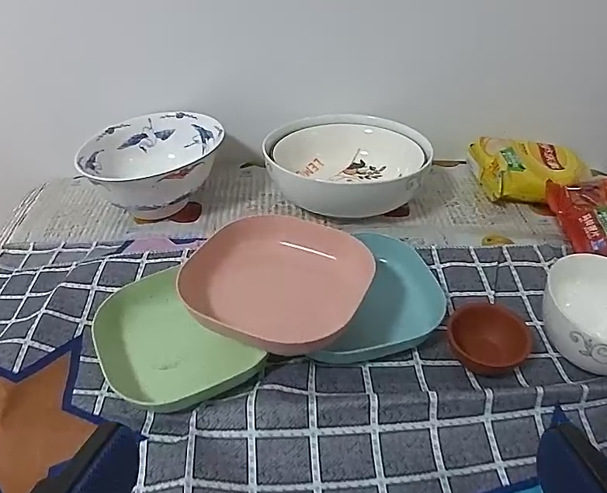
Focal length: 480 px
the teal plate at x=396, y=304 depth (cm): 42.3
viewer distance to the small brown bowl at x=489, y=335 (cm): 37.4
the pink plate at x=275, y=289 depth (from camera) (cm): 39.2
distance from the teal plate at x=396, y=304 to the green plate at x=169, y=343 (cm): 20.2
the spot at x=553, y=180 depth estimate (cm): 54.9
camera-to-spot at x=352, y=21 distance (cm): 56.2
